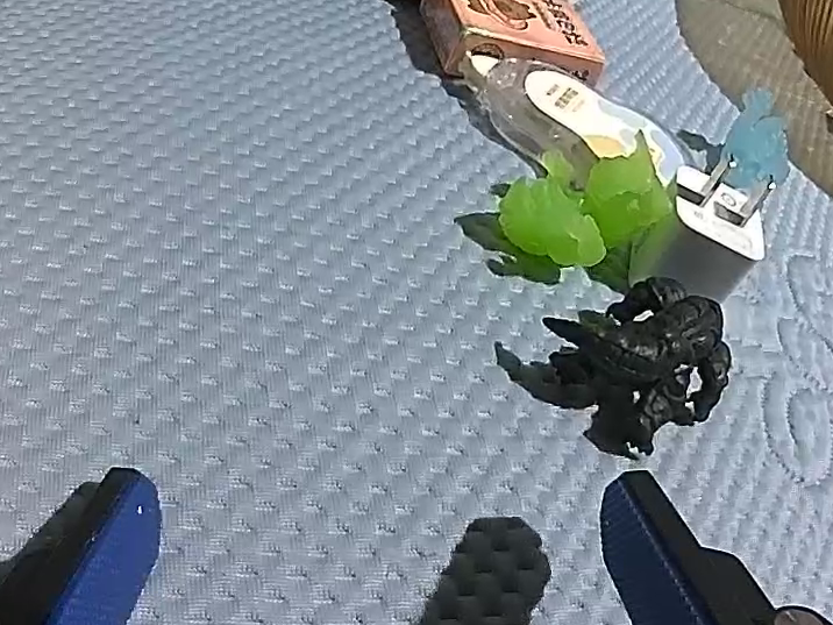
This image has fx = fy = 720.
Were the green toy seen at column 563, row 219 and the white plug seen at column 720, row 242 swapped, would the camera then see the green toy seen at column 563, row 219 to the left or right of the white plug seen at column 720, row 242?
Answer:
Right
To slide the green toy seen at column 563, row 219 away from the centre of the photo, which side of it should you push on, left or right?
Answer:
Left
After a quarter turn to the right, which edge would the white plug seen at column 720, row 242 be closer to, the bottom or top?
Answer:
Bottom
